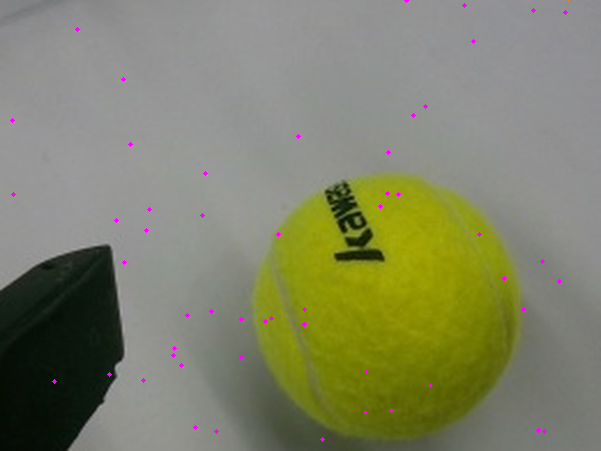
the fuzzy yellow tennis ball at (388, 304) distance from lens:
9.8 cm
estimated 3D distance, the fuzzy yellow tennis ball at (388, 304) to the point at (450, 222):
2.4 cm
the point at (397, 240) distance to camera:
10.3 cm
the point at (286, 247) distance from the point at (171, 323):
6.6 cm
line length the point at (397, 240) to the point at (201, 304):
8.4 cm
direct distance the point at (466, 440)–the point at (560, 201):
9.3 cm
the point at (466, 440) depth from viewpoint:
14.5 cm
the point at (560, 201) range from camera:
17.9 cm
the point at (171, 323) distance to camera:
16.3 cm
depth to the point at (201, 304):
16.5 cm
